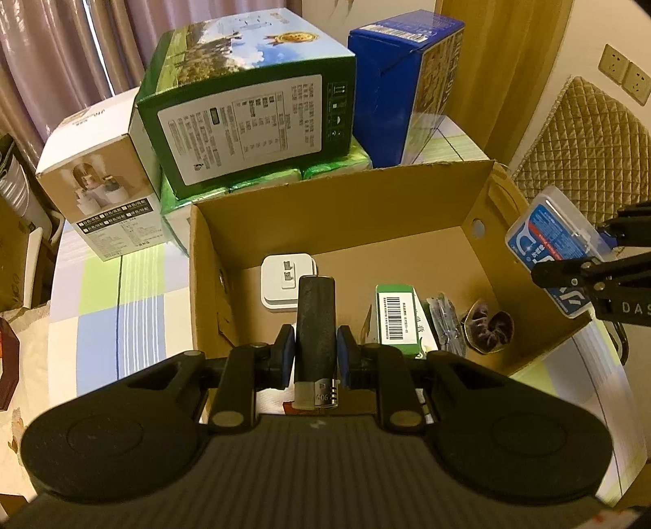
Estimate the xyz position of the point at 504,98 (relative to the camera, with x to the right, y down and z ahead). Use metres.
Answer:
(0.516, -0.440, 0.635)

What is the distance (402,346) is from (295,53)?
0.870 ft

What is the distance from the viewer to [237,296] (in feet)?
1.146

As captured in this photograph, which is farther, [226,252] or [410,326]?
[226,252]

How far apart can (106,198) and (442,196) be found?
0.402m

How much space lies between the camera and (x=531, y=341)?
0.287 meters

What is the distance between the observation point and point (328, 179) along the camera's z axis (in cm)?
27.7

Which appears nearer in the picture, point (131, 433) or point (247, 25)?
point (131, 433)

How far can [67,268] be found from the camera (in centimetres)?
36.4

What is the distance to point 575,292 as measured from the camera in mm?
151

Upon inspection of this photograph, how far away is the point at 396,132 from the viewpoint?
1.194ft

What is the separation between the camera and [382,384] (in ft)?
0.254

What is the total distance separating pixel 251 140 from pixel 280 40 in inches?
4.60

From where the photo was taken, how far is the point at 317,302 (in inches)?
6.78

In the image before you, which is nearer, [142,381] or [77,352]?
[142,381]

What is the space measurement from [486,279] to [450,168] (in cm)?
16.6

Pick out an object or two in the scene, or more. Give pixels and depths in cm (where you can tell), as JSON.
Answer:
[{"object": "white box", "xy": [102, 183], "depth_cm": 27.4}, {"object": "green carton", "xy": [244, 106], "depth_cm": 24.5}, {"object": "open cardboard box", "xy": [326, 212], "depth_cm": 31.7}, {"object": "quilted chair", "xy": [582, 151]}, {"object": "green-and-white carton", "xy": [397, 322], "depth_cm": 21.6}, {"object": "dark scrunchie", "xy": [488, 330], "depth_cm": 29.7}]

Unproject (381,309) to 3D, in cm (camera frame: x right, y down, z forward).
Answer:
(4.7, 3.8, 22.2)
